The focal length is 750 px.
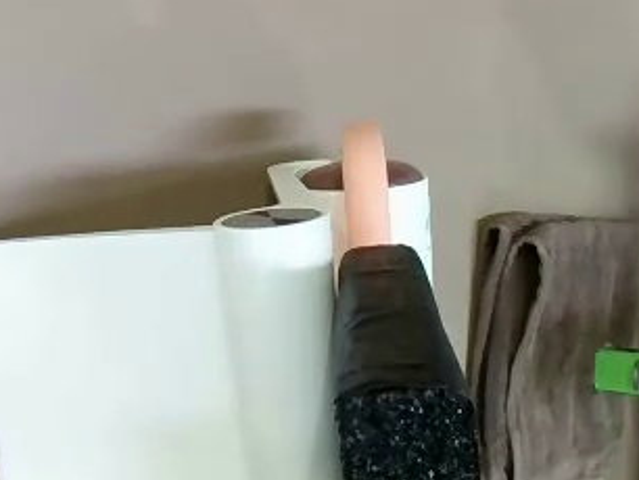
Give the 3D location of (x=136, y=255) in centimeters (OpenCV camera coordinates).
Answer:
(-4.5, 0.3, 18.4)

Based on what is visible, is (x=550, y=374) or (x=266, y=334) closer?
(x=266, y=334)

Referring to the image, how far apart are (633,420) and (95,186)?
1.404ft

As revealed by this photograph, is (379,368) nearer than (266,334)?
Yes

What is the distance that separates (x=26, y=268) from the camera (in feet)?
0.629

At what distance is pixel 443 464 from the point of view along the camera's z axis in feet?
0.348

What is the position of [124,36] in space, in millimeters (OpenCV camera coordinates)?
(-61, -65, 227)

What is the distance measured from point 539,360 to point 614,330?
9.0 cm

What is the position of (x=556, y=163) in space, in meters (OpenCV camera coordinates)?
(0.126, -0.044, 0.391)

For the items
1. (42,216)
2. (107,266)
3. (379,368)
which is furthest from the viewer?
(42,216)

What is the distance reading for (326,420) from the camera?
0.555 feet

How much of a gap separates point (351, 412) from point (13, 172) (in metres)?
0.147

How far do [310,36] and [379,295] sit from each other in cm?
16.0

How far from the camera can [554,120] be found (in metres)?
0.386

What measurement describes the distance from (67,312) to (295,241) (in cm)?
7.1

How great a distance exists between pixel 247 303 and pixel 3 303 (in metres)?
0.078

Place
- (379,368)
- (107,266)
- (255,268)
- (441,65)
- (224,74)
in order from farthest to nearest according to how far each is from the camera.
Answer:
(441,65) > (224,74) > (107,266) > (255,268) > (379,368)

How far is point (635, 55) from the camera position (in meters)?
0.442

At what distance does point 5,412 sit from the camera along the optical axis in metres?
0.203

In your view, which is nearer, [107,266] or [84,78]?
[107,266]

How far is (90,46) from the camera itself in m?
0.221

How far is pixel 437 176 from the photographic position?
0.329 meters

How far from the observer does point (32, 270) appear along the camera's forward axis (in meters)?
0.191
